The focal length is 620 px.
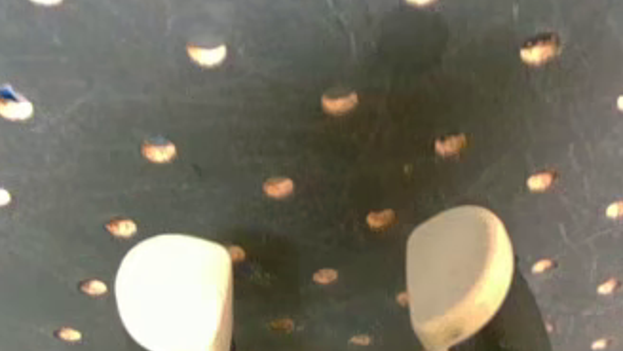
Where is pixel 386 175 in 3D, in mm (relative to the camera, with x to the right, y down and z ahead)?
(11, 0, 93)

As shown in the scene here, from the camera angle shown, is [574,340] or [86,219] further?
[574,340]

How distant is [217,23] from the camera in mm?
72

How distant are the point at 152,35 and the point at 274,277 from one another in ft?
0.17

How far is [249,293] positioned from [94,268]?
0.090 ft

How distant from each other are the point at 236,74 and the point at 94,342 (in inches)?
2.82

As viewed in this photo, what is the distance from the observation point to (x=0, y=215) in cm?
9.4

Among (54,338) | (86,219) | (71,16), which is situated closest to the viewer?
(71,16)

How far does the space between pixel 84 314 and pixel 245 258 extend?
0.03m

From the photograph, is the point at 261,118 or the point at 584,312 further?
the point at 584,312

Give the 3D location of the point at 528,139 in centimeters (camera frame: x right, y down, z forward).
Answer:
(3.2, -0.5, 8.9)

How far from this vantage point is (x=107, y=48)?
7.4 centimetres

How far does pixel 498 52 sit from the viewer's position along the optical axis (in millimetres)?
77

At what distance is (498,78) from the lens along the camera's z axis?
8.0 centimetres

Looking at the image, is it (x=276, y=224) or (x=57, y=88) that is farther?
(x=276, y=224)

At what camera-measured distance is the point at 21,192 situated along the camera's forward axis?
0.297 ft

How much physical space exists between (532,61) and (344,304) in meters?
0.06

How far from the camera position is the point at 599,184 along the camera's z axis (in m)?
0.10

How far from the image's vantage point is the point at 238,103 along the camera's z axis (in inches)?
3.19

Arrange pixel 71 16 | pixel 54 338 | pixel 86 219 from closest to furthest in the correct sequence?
pixel 71 16
pixel 86 219
pixel 54 338

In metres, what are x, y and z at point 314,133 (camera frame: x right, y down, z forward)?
(0.001, -0.006, 0.086)

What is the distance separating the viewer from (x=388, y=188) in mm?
95
